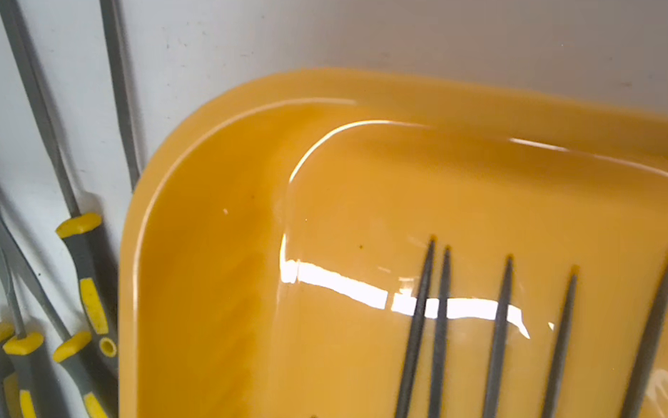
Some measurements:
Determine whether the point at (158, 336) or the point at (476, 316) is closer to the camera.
The point at (158, 336)
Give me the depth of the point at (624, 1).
127 millimetres
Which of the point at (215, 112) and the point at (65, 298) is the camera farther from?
The point at (65, 298)
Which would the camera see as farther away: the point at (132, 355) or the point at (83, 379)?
The point at (83, 379)
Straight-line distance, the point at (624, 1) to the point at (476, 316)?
91 millimetres
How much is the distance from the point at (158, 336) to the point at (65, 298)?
116 millimetres
